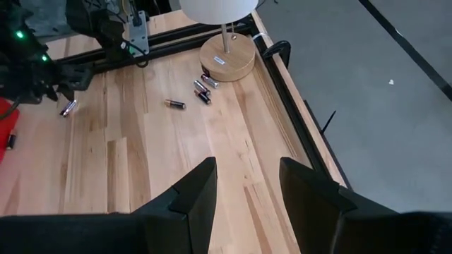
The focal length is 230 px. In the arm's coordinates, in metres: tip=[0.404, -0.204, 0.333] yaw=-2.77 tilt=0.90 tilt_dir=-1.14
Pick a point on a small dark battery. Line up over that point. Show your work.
Small dark battery: pixel (201, 95)
Where the gripper would land: (252, 237)
Error right in the picture ≈ -0.105 m
Error up in the picture ≈ 0.302 m
Picture right, in the arm's axes = (cos(yaw), sin(yaw)) = (cos(-2.77), sin(-2.77)) = (-0.932, -0.363)
Picture up, in the arm's axes = (-sin(yaw), cos(yaw)) = (0.363, -0.932)
Move = error right * picture right + error up * picture up = -0.105 * (-0.932, -0.363) + 0.302 * (0.363, -0.932) = (0.207, -0.243) m
Goal = tip + move = (0.404, -0.204) + (0.207, -0.243) = (0.611, -0.447) m
Distance to move = sqrt(0.207^2 + (-0.243)^2) = 0.319 m
Already lined up (within 0.02 m)? 0.319 >= 0.02, so no
